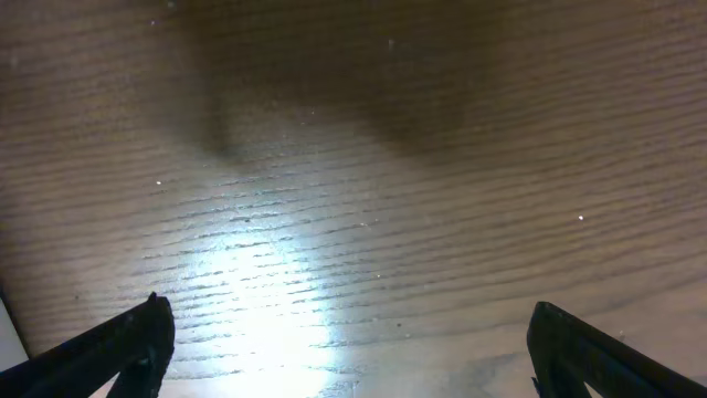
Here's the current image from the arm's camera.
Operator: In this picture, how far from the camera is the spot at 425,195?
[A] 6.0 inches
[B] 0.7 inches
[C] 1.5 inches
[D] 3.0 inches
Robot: A
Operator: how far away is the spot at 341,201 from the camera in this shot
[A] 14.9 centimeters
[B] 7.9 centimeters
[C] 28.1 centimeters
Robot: A
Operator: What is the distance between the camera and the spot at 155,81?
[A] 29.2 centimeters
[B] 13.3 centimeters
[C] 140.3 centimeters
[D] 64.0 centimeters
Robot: B
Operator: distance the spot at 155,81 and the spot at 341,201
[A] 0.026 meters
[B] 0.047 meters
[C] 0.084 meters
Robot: C
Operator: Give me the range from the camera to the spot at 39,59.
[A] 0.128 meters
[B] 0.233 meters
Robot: A
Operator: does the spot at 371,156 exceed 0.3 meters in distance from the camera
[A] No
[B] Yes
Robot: A
